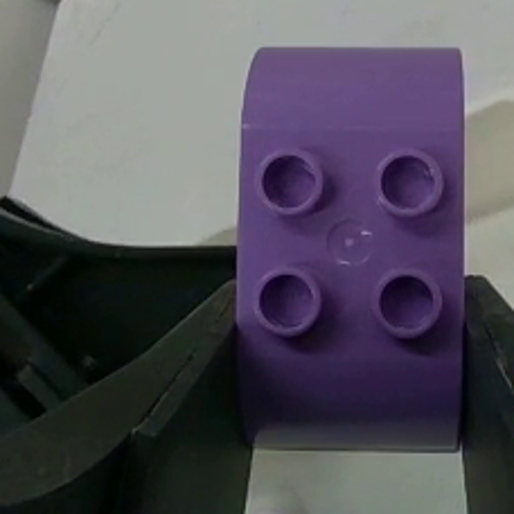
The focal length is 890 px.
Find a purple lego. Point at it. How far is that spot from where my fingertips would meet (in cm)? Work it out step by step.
Where the fingertips would meet: at (358, 297), depth ≈ 14.9 cm
Purple lego: at (352, 131), depth ≈ 12.5 cm
Ahead = object depth - fingertip depth = 12.5 - 14.9 = -2.4 cm
Right of the fingertips ≈ 0.0 cm
Down from the fingertips ≈ -2.6 cm
Distance = √(ahead² + right² + down²) = √((-2.4)² + 0.0² + (-2.6)²) = 3.5 cm
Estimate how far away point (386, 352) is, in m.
0.122
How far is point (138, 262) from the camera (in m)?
0.218
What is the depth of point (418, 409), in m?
0.123
